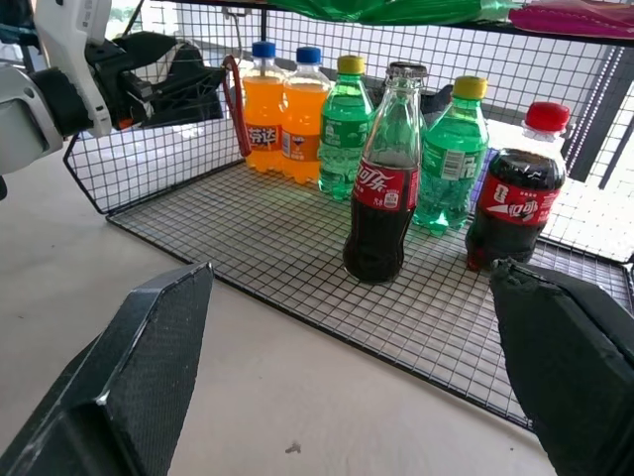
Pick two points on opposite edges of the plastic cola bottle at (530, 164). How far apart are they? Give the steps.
Physical size ≈ 14.4 cm
Opposite edges: (486, 267), (556, 104)
Apparent size = sqrt((556 - 486)^2 + (267 - 104)^2) = 177 px
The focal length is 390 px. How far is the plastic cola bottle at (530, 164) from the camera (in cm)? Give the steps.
Depth = focal length * physical size / apparent size = 390 * 14.4 / 177 = 31.7 cm
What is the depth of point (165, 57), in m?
0.313
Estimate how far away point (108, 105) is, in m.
0.302
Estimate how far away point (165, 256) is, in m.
0.361
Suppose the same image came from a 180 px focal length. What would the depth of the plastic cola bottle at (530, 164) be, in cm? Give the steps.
Depth = focal length * physical size / apparent size = 180 * 14.4 / 177 = 14.6 cm
